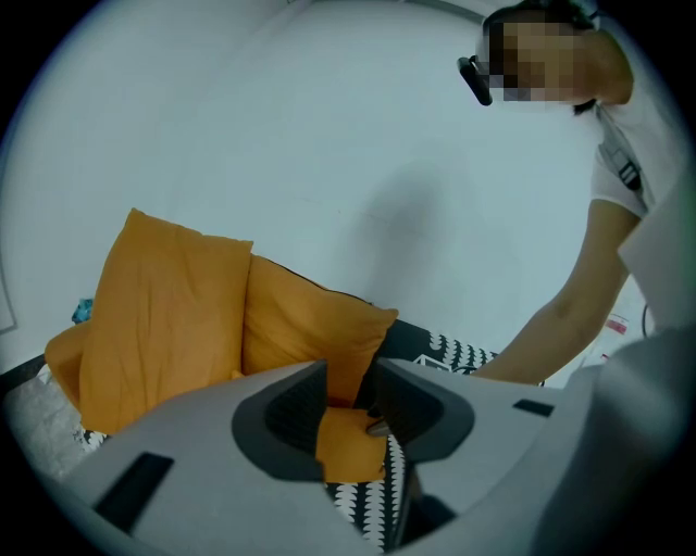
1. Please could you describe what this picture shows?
A wide-angle view past a gripper's dark jaws shows orange cushions on a black-and-white patterned fabric against a pale wall, with a person in a white top reaching in from the right.
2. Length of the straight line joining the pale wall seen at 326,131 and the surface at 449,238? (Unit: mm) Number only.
572
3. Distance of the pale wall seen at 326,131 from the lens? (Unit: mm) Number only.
469
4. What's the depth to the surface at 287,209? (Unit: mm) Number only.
538
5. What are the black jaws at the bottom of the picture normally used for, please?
Gripping and picking up objects
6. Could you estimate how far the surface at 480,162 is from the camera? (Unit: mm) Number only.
410
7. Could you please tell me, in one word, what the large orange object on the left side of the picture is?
Cushion
